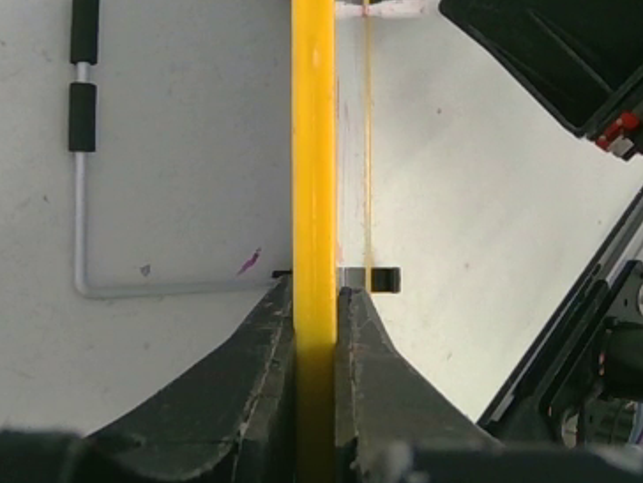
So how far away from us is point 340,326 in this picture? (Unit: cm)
Around 11.6 centimetres.
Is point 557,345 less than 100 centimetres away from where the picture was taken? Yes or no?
Yes.
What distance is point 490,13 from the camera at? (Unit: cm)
Around 30.9 centimetres.
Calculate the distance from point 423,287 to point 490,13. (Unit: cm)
Around 19.2 centimetres.
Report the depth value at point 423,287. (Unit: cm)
Around 45.7 centimetres.
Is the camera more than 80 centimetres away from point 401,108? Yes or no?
No.
